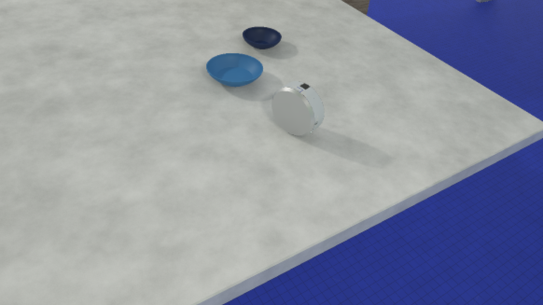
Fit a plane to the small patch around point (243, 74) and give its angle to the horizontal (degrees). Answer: 1 degree.
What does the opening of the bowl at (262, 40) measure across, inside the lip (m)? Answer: 0.08 m.
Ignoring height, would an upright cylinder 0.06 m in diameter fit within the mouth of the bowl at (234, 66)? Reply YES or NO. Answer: YES.
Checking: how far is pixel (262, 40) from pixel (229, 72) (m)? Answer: 0.16 m.
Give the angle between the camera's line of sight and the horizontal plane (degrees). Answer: 41 degrees.
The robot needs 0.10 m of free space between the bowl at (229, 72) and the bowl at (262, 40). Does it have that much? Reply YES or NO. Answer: NO.
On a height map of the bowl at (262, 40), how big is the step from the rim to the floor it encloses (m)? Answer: 0.02 m.
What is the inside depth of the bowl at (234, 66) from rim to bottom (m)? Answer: 0.02 m.
